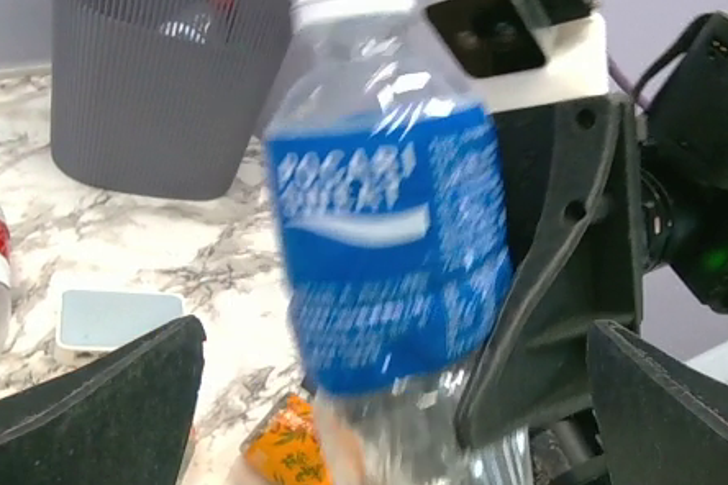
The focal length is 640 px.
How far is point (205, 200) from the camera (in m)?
0.751
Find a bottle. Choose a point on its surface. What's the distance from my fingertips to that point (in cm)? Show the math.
Where the fingertips would meet: pixel (394, 335), depth ≈ 14.9 cm
Bottle: pixel (379, 140), depth ≈ 16.4 cm
Forward = object depth - fingertip depth = 16.4 - 14.9 = 1.5 cm
Right of the fingertips ≈ -0.5 cm
Down from the fingertips ≈ -4.8 cm
Total distance = √(forward² + right² + down²) = √(1.5² + (-0.5)² + (-4.8)²) = 5.1 cm
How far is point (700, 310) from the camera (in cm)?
75.1
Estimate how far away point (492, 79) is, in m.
0.257
